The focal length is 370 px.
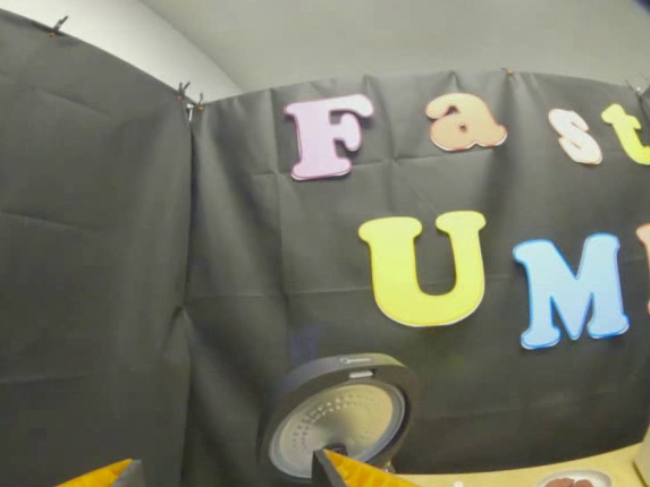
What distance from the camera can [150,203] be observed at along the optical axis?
1.045 meters

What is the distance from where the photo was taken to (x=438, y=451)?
0.786 metres

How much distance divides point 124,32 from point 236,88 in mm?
1677

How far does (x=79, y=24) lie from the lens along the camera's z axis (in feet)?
4.737

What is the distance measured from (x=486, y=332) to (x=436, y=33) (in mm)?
2920

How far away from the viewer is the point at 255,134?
124.9 centimetres

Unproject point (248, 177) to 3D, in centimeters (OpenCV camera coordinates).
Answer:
(-24.7, -25.7, 118.0)

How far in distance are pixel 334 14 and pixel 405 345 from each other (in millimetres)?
2959

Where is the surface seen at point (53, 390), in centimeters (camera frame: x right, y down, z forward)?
(-58.9, 37.2, 57.2)

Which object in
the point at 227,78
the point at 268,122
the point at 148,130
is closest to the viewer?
the point at 148,130

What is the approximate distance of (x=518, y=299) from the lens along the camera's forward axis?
0.880m

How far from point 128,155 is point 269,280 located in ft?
2.092

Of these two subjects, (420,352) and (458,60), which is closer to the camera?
(420,352)

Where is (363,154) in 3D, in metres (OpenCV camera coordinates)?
(0.133, -0.319, 1.121)

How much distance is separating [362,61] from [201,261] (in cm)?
297.7

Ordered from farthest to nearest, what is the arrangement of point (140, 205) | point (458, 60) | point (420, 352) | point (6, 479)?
point (458, 60) > point (140, 205) > point (420, 352) > point (6, 479)

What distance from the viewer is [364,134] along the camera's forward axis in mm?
1149

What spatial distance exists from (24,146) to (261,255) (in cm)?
76.0

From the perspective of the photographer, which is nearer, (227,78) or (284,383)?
(284,383)

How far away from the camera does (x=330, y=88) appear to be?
1.265 metres

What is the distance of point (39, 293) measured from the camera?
0.612m

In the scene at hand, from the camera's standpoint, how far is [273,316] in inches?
38.93

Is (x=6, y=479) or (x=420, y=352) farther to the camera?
(x=420, y=352)
